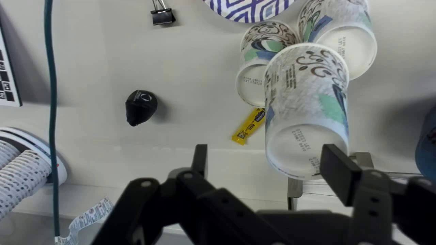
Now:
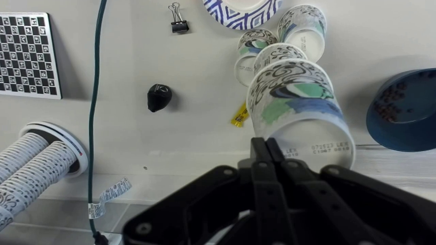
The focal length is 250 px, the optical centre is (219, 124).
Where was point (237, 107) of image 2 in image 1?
[239, 122]
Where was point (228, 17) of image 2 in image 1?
[228, 4]
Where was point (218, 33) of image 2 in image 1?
[215, 27]
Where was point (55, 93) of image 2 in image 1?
[12, 99]
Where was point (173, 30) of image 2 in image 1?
[155, 22]
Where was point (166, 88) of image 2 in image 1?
[150, 96]
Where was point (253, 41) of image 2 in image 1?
[263, 40]
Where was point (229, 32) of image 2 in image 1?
[230, 26]
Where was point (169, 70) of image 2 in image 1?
[153, 73]
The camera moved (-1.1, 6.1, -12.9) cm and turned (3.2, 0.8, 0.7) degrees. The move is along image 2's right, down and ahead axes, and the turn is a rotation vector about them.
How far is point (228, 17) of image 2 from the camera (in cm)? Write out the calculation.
Same point in image 1: (228, 4)
Lens distortion: small
Corrected for the turn = (228, 4) rotated by (-3.2, -0.8, -0.7) degrees = (223, 21)
Shift in x = 223 − 228 = -5 px, too small to triangulate
Depth ≈ 46.3 cm
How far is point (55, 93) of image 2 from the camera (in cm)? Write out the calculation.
Same point in image 1: (12, 99)
Lens distortion: small
Corrected for the turn = (12, 99) rotated by (-3.2, -0.8, -0.7) degrees = (7, 115)
Shift in x = 7 − 55 = -48 px
Pixels from centre = 7 − 219 = -212 px
Depth = (focal length × move right − pixels from centre × move ahead) ÷ shift = (250 × (-1.1) − (-212) × (-12.9)) ÷ (-48) = (-275 − 2734.8) ÷ (-48) = -3009.8 ÷ (-48) = 62.7 cm
